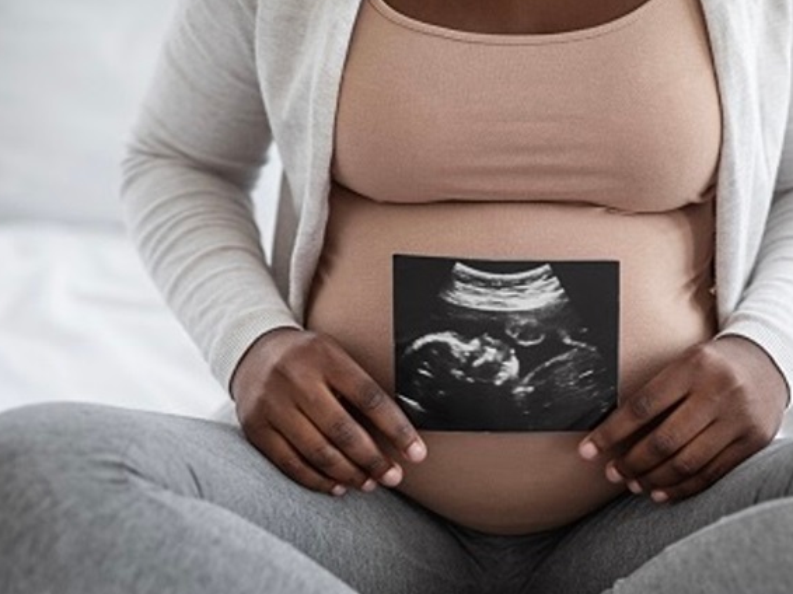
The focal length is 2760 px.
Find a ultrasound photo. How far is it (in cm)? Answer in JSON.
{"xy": [506, 342], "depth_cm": 147.2}
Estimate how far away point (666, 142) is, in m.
1.49
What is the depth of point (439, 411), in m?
1.49
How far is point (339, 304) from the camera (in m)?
1.51
